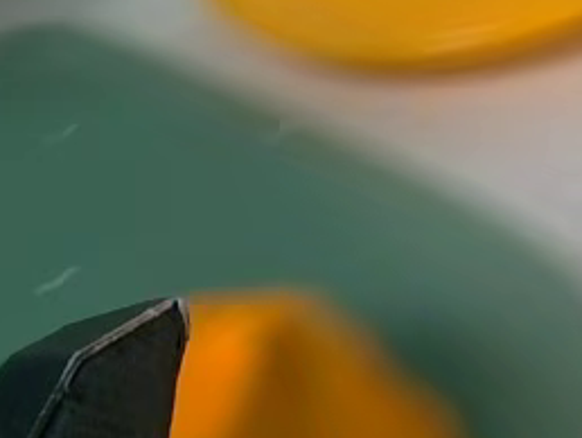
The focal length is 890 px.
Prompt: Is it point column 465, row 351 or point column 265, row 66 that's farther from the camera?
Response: point column 265, row 66

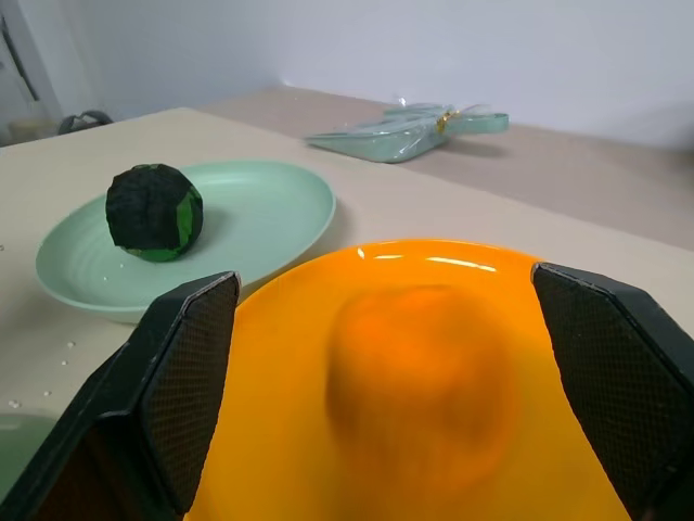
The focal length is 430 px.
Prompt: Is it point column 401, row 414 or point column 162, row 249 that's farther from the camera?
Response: point column 162, row 249

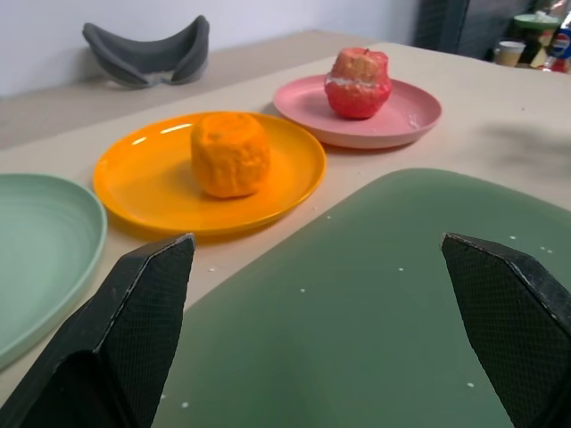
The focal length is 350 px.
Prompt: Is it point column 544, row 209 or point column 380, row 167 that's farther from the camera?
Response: point column 380, row 167

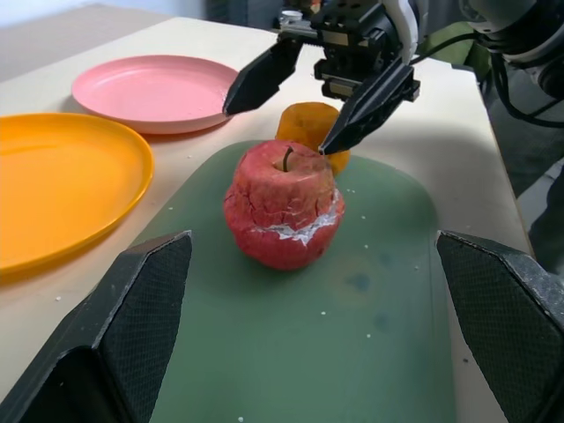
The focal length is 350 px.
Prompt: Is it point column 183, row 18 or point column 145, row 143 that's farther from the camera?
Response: point column 183, row 18

